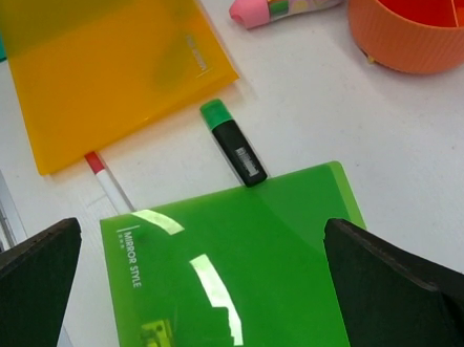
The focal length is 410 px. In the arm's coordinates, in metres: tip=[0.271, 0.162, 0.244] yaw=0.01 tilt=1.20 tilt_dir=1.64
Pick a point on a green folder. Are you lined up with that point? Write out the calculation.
Green folder: pixel (234, 298)
Where the gripper would land if lowered straight down: (245, 282)
Offset right in the image: about -0.011 m
Offset up in the image: about -0.014 m
Image right, in the arm's axes = (cos(yaw), sin(yaw)) = (cos(0.01), sin(0.01)) = (1.000, 0.010)
Image up, in the arm's axes = (-sin(yaw), cos(yaw)) = (-0.010, 1.000)
Move = offset right * image right + offset up * image up = -0.011 * (1.000, 0.010) + (-0.014) * (-0.010, 1.000) = (-0.011, -0.014) m
New position = tip + move = (0.271, 0.162) + (-0.011, -0.014) = (0.260, 0.148) m
Length of the move = sqrt((-0.011)^2 + (-0.014)^2) = 0.018 m
Lined up (within 0.02 m)? 0.018 < 0.02, so yes
